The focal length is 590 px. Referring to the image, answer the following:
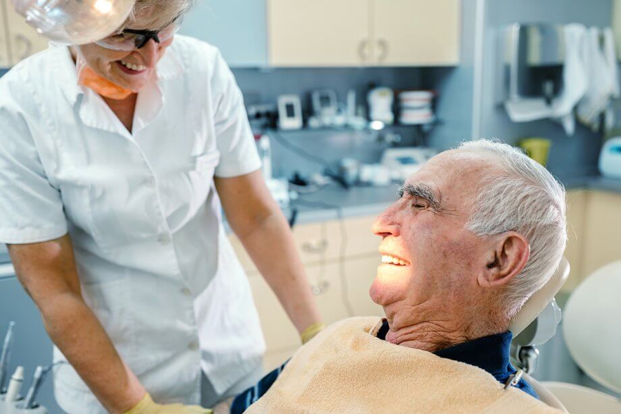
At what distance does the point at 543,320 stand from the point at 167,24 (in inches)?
35.3

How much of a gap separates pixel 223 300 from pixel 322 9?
180cm

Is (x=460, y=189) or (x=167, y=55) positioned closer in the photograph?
(x=460, y=189)

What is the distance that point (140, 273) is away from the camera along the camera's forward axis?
1344 mm

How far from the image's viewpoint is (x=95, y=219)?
125 centimetres

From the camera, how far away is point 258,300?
2.65m

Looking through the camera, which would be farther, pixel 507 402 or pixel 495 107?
pixel 495 107

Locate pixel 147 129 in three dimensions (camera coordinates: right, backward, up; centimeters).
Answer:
(-36, -129, 17)

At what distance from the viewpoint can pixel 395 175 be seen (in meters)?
3.31

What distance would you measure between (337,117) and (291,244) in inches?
73.3

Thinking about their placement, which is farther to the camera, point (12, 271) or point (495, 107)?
point (495, 107)

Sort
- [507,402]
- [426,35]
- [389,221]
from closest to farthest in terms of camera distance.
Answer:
1. [507,402]
2. [389,221]
3. [426,35]

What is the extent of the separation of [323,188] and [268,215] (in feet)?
5.80

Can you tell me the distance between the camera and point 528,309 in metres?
1.09

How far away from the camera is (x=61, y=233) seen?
1.20 m

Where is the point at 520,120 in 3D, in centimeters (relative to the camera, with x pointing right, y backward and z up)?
(117, -330, 48)

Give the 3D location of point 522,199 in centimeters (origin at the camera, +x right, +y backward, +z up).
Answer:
(37, -104, 1)

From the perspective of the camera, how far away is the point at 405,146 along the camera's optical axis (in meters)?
3.62

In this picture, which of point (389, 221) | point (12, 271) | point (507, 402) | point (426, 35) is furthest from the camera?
point (426, 35)

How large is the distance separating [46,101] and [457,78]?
8.31ft

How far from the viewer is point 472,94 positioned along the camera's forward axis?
3201 mm

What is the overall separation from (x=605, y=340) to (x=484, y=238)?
0.48 m

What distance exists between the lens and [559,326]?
1.68m
